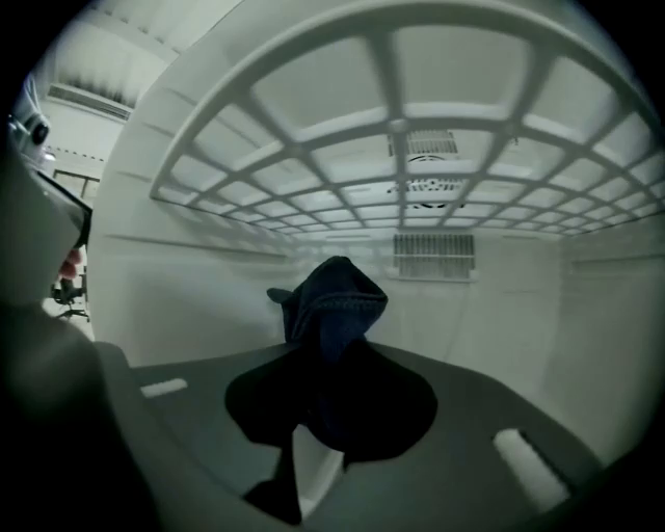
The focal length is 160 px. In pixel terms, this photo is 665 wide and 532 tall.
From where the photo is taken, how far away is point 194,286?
3.76 inches

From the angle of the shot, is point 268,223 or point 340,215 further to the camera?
point 268,223

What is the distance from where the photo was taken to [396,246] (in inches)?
6.67

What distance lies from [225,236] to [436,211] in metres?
0.175

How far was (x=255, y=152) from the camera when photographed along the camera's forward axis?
0.173ft

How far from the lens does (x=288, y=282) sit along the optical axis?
0.649 feet

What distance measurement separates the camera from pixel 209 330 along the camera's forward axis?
0.337 ft

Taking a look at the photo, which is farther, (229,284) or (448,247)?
(448,247)

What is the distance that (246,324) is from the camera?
0.454 feet

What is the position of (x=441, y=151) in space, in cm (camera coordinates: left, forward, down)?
(-12.9, 14.7, -13.8)

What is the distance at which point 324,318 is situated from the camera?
9.7cm

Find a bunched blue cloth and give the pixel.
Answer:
(338, 295)

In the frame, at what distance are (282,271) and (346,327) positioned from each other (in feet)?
0.405

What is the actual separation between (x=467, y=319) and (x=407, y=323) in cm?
6.6

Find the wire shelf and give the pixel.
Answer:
(400,127)

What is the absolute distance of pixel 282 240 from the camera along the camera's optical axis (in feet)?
0.619

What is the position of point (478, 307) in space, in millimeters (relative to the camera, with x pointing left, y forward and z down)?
(-152, 130, 47)

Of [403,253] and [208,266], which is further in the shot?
[403,253]

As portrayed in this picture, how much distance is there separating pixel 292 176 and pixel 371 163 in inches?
4.27
